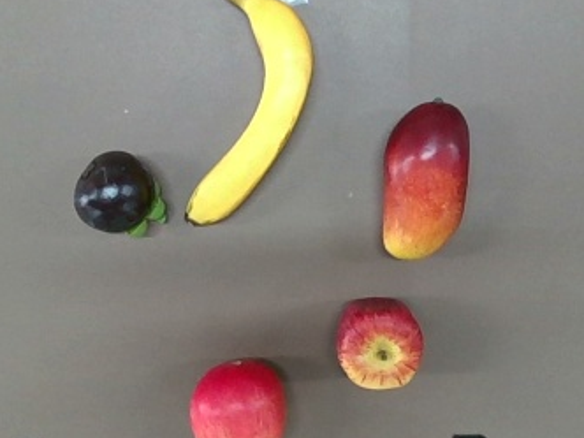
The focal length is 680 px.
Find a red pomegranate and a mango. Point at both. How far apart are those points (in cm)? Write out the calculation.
Red pomegranate: pixel (241, 412), depth ≈ 51.4 cm
Mango: pixel (428, 180), depth ≈ 49.4 cm
Difference across the image ≈ 22.2 cm
Depth difference = 51.4 − 49.4 = 2.0 cm
Total distance = √(difference across the image² + depth difference²) = √(22.2² + 2.0²) = 22.3 cm
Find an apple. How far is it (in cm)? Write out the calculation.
Location: (380, 343)
Opposite edges: (379, 298), (379, 389)
Span in pixels = 389 − 298 = 91 px
Physical span ≈ 7.0 cm
Depth = focal length × physical span / span in pixels = 680 × 7.0 / 91 = 52.3 cm
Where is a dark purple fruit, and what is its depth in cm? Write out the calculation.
Location: (113, 194)
Opposite edges: (74, 193), (157, 193)
Span in pixels = 157 − 74 = 83 px
Physical span ≈ 6.1 cm
Depth = focal length × physical span / span in pixels = 680 × 6.1 / 83 = 50.0 cm
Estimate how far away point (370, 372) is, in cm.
51.1
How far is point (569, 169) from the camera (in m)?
0.547
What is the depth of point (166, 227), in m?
0.562
